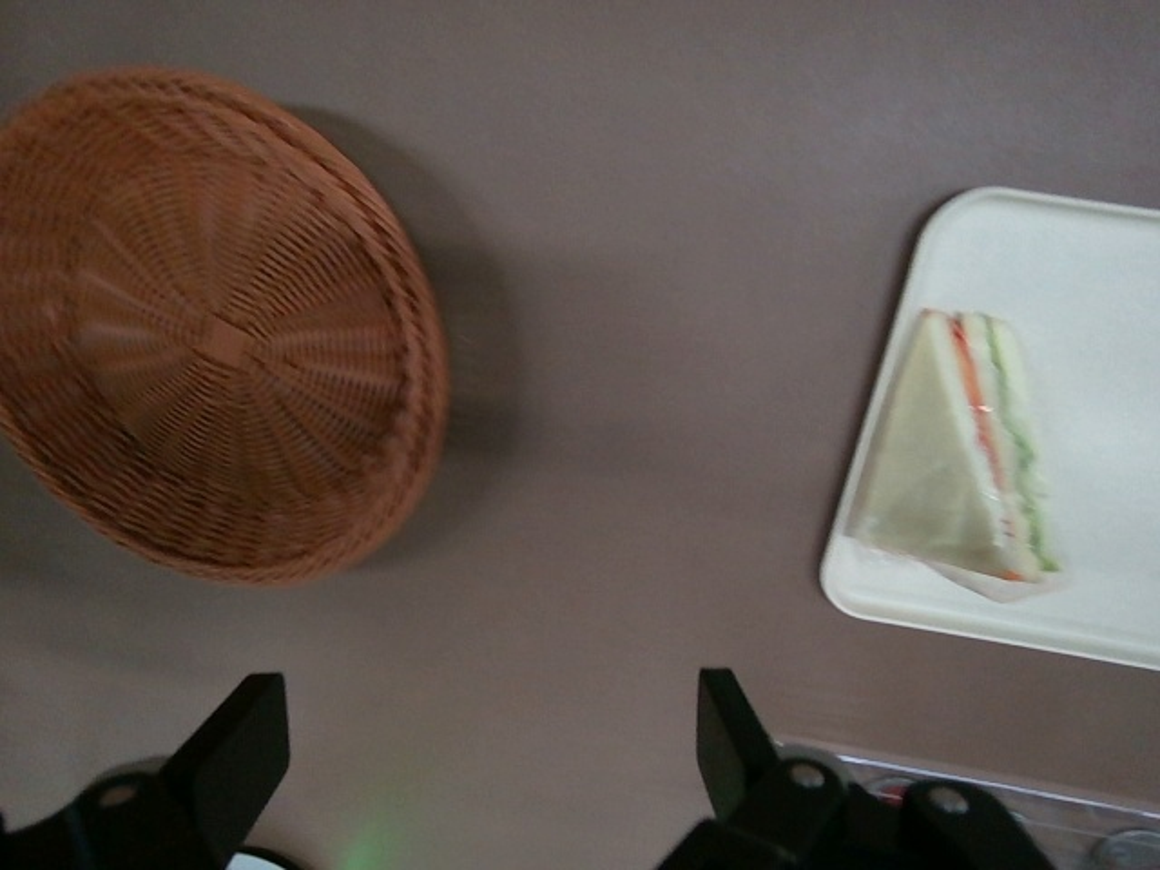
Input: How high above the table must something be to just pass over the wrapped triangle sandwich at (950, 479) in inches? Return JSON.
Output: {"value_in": 4.3}
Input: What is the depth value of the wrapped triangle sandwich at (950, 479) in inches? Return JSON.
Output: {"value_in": 14.6}
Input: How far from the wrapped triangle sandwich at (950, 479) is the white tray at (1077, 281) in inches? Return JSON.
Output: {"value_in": 5.1}
